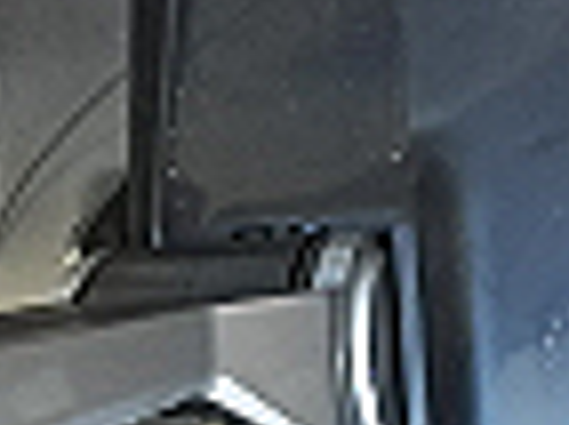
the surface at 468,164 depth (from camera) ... 0.388 m
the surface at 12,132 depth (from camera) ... 0.530 m
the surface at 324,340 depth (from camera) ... 0.302 m
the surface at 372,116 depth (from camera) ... 0.447 m
